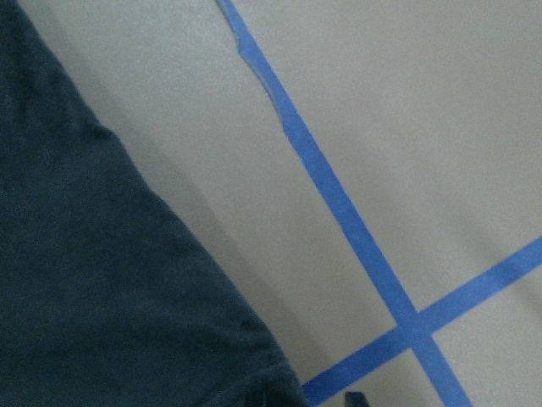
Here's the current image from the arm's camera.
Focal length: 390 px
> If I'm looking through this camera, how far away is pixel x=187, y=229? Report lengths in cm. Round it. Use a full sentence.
In this image, the depth of pixel x=187, y=229 is roughly 16cm.
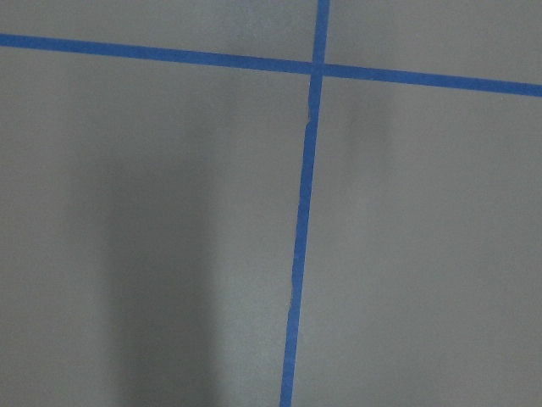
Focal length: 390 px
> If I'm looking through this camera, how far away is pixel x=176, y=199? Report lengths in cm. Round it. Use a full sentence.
In this image, the depth of pixel x=176, y=199 is roughly 33cm.
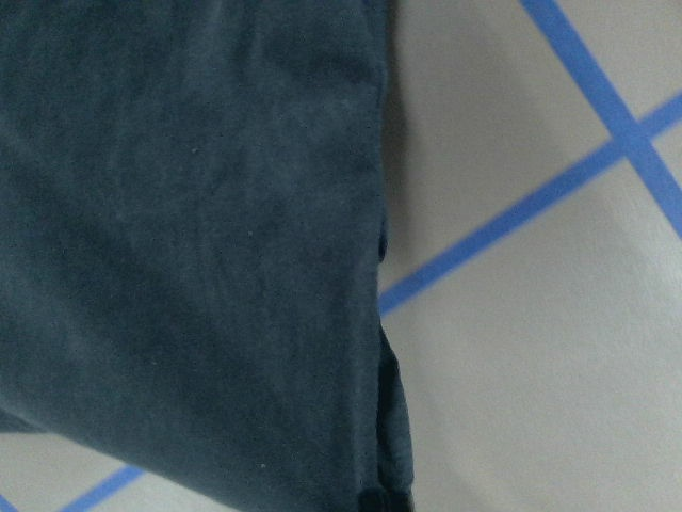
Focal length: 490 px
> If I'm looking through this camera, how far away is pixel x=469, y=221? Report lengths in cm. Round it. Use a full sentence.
In this image, the depth of pixel x=469, y=221 is roughly 21cm.
